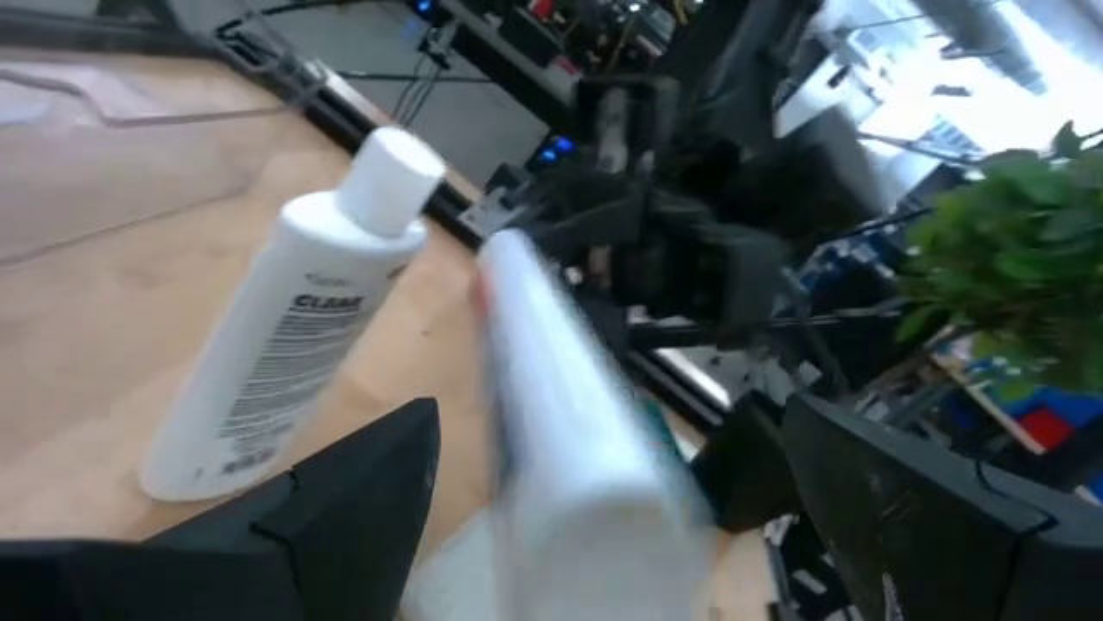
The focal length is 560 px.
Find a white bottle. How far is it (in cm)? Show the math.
Location: (347, 238)
Opposite edges: (240, 288), (343, 356)
Span in pixels = √((343 - 240)² + (356 - 288)²) = 123 px
Physical span ≈ 4.3 cm
Depth = focal length × physical span / span in pixels = 560 × 4.3 / 123 = 19.6 cm
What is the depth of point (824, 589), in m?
0.692
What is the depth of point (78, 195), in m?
0.273
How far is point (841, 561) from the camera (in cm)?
8.9
